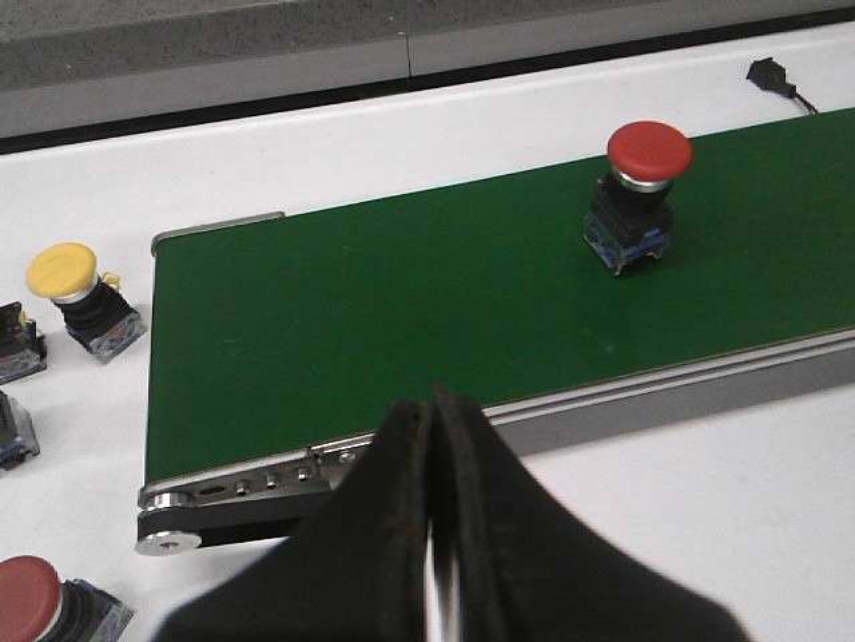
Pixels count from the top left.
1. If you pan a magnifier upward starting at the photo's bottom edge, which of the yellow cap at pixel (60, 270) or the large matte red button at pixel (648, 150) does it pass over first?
The yellow cap
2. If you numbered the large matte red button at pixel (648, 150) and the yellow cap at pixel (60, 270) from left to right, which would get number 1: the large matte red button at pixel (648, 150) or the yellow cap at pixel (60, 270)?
The yellow cap
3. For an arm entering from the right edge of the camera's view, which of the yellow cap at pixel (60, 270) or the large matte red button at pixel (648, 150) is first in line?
The large matte red button
